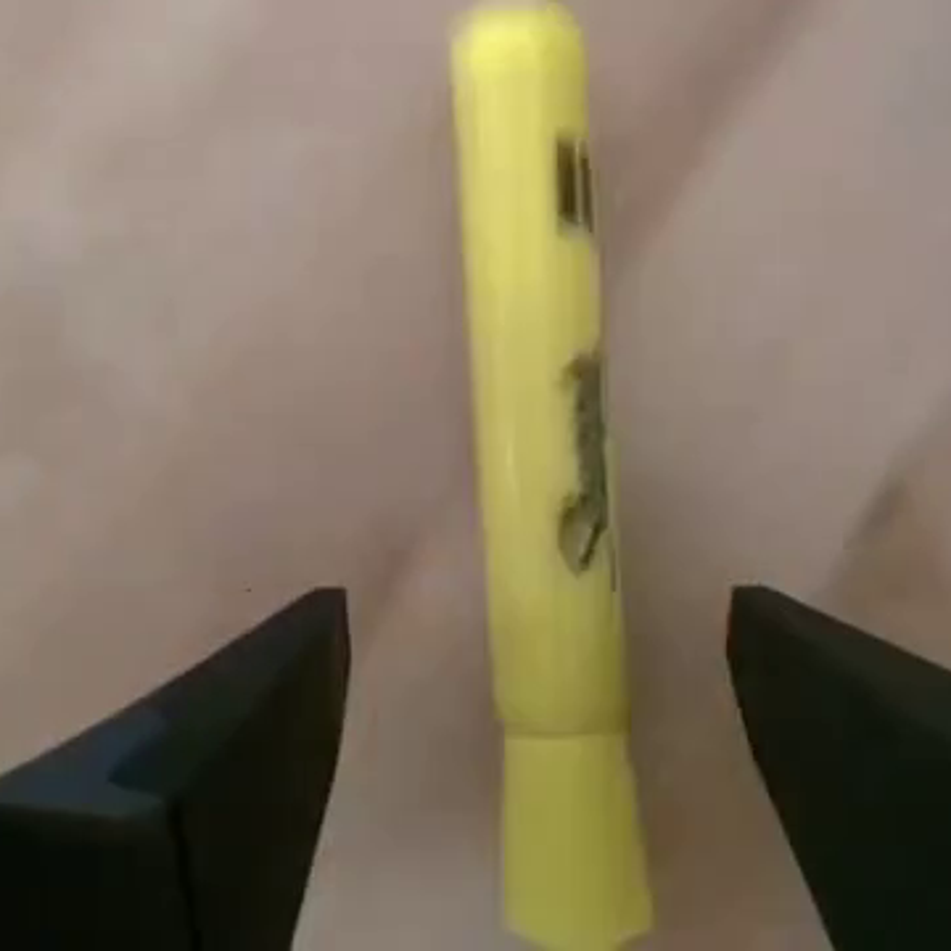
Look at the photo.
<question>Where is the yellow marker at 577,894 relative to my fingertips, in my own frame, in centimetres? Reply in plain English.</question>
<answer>That's 0.4 centimeters to the right, 3.2 centimeters down and 1.1 centimeters back.</answer>
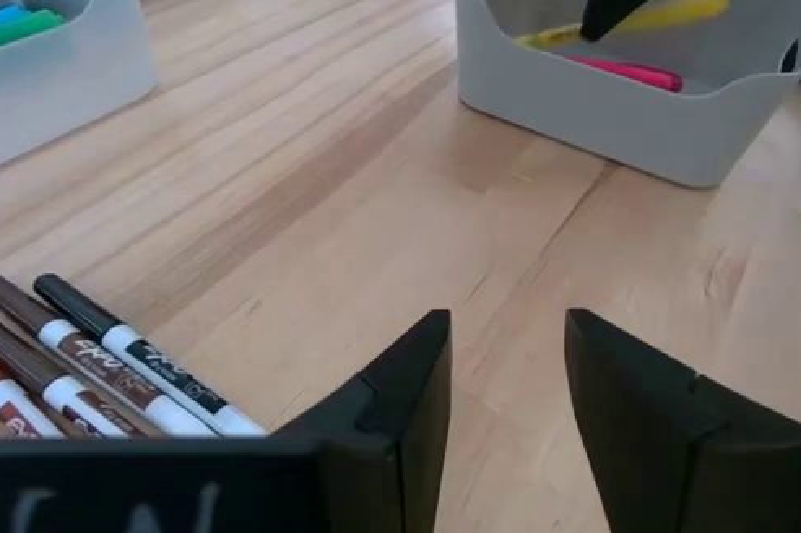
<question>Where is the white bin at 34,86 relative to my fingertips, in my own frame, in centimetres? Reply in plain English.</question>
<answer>That's 23.5 centimeters to the left, 4.1 centimeters up and 18.7 centimeters forward.</answer>
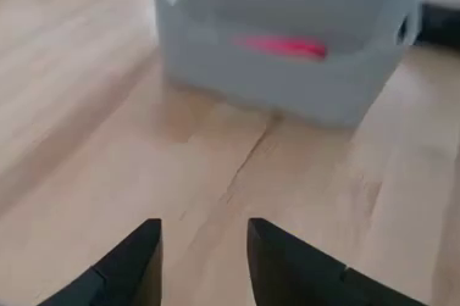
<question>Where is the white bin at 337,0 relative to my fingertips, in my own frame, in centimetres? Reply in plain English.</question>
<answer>That's 14.2 centimeters to the right, 8.0 centimeters up and 30.1 centimeters forward.</answer>
